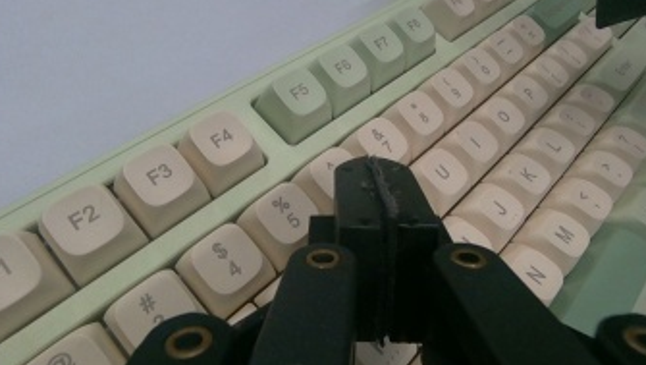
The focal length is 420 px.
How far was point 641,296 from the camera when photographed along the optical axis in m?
0.12

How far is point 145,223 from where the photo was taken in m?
0.10

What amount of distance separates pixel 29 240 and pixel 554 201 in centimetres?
14.0

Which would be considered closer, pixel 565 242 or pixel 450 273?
pixel 450 273

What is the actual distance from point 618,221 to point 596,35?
91 mm

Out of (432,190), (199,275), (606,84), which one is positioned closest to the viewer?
(199,275)

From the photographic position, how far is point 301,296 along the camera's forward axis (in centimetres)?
6.1

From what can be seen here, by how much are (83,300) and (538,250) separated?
4.56 inches

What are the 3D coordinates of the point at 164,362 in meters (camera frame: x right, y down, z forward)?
(-0.021, 0.023, 0.054)

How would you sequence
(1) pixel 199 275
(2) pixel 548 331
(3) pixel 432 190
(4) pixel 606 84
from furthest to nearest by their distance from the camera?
(4) pixel 606 84 > (3) pixel 432 190 > (1) pixel 199 275 > (2) pixel 548 331

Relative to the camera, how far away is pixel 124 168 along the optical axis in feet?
0.32

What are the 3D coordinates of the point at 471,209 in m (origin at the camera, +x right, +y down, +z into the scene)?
(0.043, 0.008, 0.120)

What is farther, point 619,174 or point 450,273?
point 619,174

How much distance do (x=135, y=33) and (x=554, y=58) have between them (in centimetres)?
17.2

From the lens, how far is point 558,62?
165 mm

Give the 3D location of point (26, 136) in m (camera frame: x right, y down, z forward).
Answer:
(-0.101, -0.016, 0.141)

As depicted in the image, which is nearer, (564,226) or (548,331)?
(548,331)

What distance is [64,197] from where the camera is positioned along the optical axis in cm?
9.1

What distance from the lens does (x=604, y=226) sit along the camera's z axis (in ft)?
0.43

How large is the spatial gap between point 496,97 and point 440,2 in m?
0.04

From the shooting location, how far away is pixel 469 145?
131 millimetres

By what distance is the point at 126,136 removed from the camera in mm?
148

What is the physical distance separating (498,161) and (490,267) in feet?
0.26
